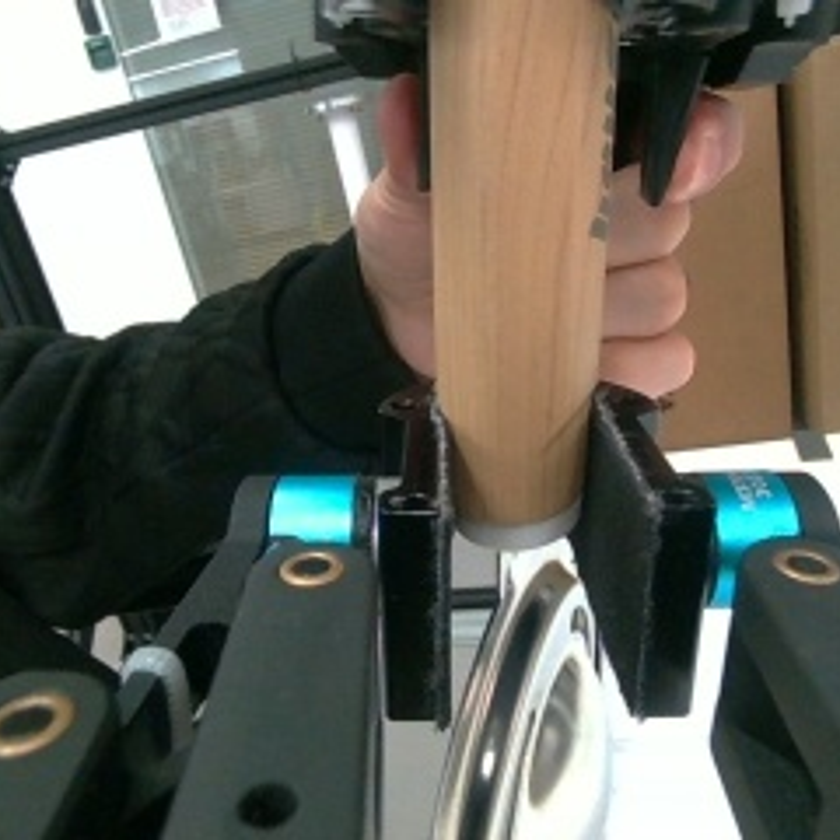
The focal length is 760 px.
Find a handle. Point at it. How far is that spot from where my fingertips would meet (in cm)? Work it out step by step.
Where the fingertips would meet: pixel (493, 463), depth ≈ 11.2 cm
Handle: pixel (516, 264), depth ≈ 9.1 cm
Ahead = object depth - fingertip depth = 9.1 - 11.2 = -2.1 cm
Right of the fingertips ≈ 0.1 cm
Down from the fingertips ≈ -2.5 cm
Distance = √(ahead² + right² + down²) = √((-2.1)² + 0.1² + (-2.5)²) = 3.3 cm
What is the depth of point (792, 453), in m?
0.514
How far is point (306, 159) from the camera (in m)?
2.151
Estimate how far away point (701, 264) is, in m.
1.743
